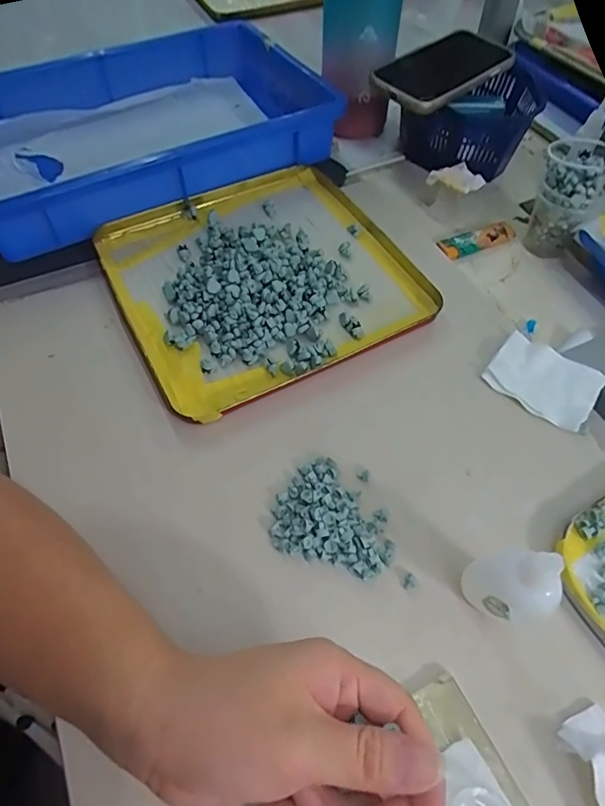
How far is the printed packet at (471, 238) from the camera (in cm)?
47.4
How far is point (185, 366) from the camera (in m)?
0.417
